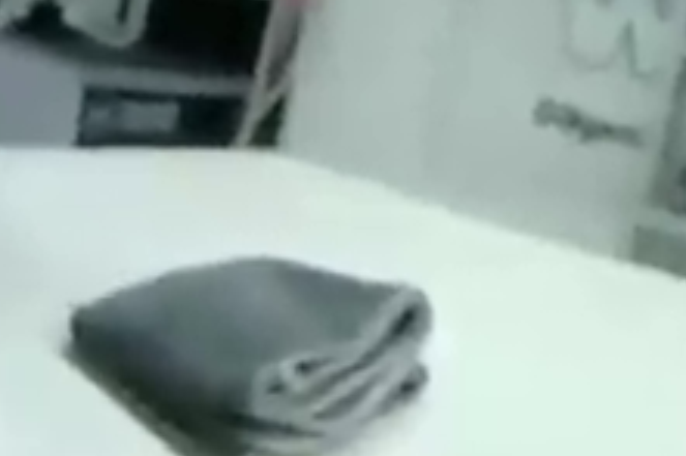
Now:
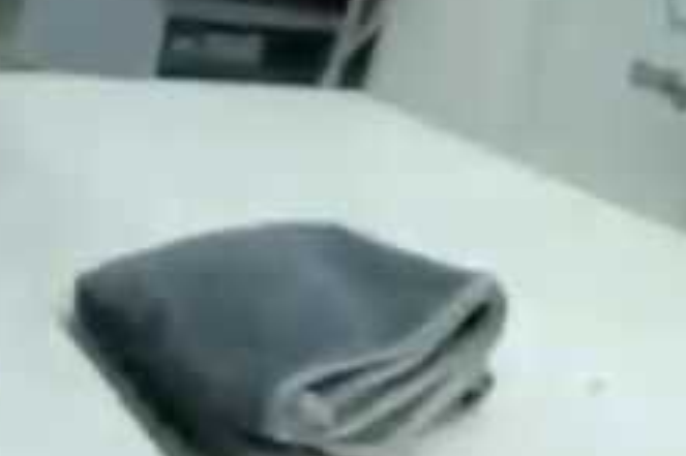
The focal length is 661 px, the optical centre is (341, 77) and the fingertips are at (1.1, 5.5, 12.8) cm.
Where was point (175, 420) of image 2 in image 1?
[170, 416]
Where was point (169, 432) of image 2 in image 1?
[165, 426]
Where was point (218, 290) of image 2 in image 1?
[194, 308]
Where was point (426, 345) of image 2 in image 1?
[369, 343]
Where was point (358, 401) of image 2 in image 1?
[319, 387]
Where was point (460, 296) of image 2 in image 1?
[392, 302]
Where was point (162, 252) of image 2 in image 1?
[139, 287]
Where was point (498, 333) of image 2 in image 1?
[427, 332]
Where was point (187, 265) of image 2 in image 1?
[163, 293]
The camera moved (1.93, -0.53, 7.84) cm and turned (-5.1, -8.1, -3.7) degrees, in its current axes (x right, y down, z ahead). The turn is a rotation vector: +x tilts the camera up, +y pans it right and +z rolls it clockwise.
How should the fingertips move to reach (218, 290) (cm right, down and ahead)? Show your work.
Same point in image 1: (194, 308)
Lens distortion: too large to triangulate
Estimated depth ~ 32.2 cm
Right of the camera ~ -6.3 cm
Down from the camera ~ 10.9 cm
From the fingertips = (right, down, depth) - fingertips = (-6.3, 10.9, 32.2) - (1.1, 5.5, 12.8) = (-7.4, 5.4, 19.4) cm
Would closing now pinch that exact spot? no
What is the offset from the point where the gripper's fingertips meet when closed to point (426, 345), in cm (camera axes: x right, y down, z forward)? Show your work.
Same point in image 1: (369, 343)
Lens distortion: large, but it mostly cancels out here
Without the rotation = (369, 343) rotated by (5.1, 8.1, 3.7) degrees = (446, 284)
Parallax in y = 284 - 345 = -61 px
Pixels from centre = 284 - 77 = 207 px
Depth = (focal length * move down - pixels from centre * move ahead) / parallax = (661 * (-0.53) - 207 * 7.84) / (-61) = (-350.33 - 1622.88) / (-61) = -1973.21 / (-61) = 32.3 cm
Right of the camera ~ 4.5 cm
Down from the camera ~ 14.0 cm
From the fingertips = (right, down, depth) - fingertips = (4.5, 14.0, 32.3) - (1.1, 5.5, 12.8) = (3.4, 8.5, 19.5) cm
Would closing now pinch that exact spot? no
